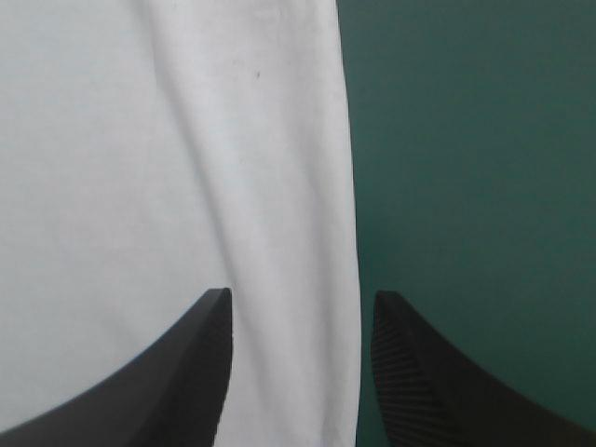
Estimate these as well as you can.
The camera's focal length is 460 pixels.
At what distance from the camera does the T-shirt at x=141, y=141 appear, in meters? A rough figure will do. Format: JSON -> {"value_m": 0.28}
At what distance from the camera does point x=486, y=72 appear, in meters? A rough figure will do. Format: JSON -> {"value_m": 0.28}
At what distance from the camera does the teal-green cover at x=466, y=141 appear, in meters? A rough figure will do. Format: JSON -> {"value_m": 0.28}
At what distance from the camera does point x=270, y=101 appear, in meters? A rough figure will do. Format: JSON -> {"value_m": 0.28}
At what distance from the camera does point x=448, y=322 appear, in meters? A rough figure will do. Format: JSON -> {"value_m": 0.27}
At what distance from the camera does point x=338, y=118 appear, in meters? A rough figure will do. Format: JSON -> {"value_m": 0.28}
